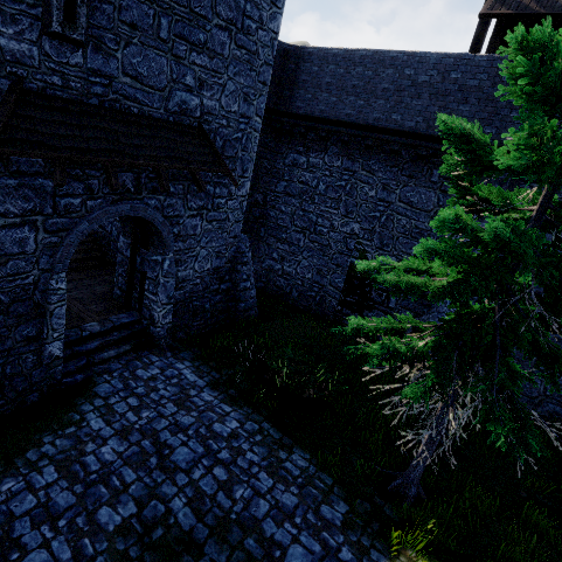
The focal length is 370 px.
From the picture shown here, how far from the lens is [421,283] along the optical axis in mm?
5908

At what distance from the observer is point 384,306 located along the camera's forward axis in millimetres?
15304

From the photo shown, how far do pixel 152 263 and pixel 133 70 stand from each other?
5108mm

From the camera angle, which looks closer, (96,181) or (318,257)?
(96,181)

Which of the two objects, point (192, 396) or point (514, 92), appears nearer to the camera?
point (514, 92)

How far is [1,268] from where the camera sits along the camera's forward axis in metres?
6.95

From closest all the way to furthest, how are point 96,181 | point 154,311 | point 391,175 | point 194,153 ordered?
point 96,181 → point 194,153 → point 154,311 → point 391,175

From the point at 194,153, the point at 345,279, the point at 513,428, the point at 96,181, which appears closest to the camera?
the point at 513,428

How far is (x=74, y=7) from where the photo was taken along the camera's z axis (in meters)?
6.15

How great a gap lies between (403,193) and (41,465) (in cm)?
1329

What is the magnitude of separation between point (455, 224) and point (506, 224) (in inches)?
22.6

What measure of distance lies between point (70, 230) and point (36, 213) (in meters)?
0.80

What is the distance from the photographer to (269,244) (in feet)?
58.2

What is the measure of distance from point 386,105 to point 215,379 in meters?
11.0

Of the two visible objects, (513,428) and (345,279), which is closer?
(513,428)

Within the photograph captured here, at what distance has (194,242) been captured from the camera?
11.2 m

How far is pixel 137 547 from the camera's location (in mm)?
6123

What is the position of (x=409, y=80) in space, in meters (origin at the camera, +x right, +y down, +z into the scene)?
(4.42, -6.99, 12.76)

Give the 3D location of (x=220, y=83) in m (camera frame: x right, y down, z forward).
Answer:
(-1.65, -5.35, 9.68)

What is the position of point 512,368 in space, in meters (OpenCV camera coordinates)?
(3.34, 1.24, 5.72)

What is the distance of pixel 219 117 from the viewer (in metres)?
10.1

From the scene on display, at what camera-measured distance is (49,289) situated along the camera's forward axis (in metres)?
7.85

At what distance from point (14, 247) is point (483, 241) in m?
8.17
